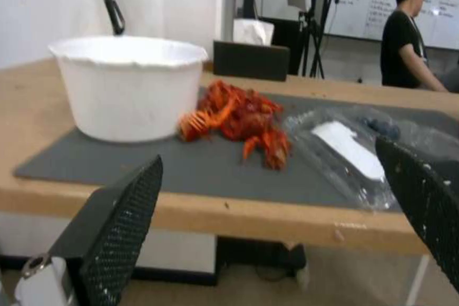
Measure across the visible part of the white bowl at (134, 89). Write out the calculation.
Real size: about 18.3 cm
Edge pixels: (65, 89), (198, 89)
Size in pixels = 198 - 65 = 133 px
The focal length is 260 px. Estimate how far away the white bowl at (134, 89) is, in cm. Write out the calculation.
Distance = focal length * real size / size in pixels = 260 * 18.3 / 133 = 35.8 cm
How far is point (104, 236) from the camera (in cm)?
7.3
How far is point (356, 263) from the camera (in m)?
1.328
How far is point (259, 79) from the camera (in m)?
0.786
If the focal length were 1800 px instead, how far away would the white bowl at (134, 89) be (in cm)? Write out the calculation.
Distance = focal length * real size / size in pixels = 1800 * 18.3 / 133 = 247.7 cm
